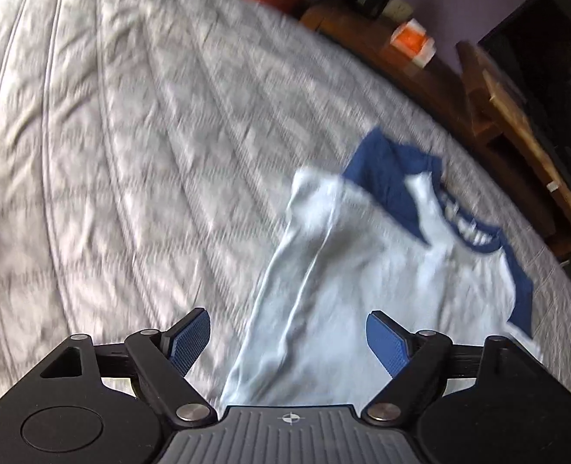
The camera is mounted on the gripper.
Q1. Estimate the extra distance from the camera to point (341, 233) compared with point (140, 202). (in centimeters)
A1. 5.7

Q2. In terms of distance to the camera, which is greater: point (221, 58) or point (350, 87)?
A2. point (350, 87)

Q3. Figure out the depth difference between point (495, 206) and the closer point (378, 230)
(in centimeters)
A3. 14.1

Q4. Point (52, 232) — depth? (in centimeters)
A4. 16.6

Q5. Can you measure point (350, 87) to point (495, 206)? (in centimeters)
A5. 28.4

